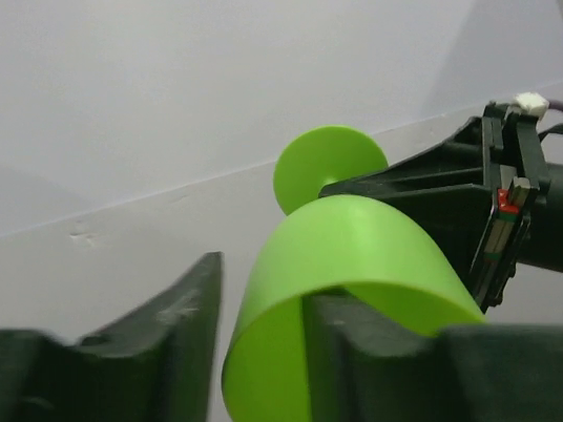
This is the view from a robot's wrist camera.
**Please identify which of the point at [116, 280] and the point at [495, 293] is nearest the camera.**
the point at [495, 293]

**Is the point at [241, 149] nearer to the point the photo was taken from than the point at [337, 153]? Yes or no?**
no

**what is distance between the point at [495, 293] and the point at [51, 68]**
about 0.529 meters

